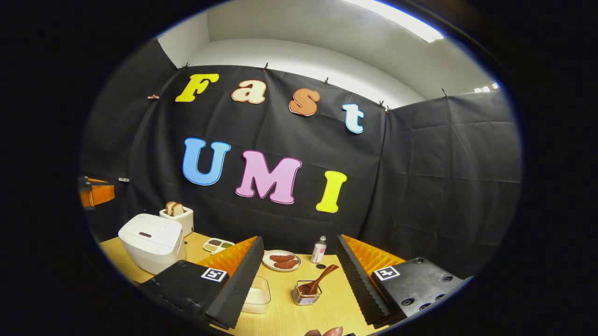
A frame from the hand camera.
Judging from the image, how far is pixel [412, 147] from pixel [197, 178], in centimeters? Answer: The vector from pixel [412, 147] to pixel [197, 178] has a length of 147.6 cm.
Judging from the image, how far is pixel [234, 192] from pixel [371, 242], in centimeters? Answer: The vector from pixel [234, 192] to pixel [371, 242] has a length of 98.8 cm.
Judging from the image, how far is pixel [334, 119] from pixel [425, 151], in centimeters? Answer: The vector from pixel [334, 119] to pixel [425, 151] has a length of 73.5 cm.
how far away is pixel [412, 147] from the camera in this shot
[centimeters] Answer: The z-distance from the camera to pixel [412, 147] is 87.5 cm.
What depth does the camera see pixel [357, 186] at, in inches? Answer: From where the picture was taken, pixel [357, 186] is about 39.8 in away.
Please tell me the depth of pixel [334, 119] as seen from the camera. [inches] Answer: The z-distance from the camera to pixel [334, 119] is 40.7 in.
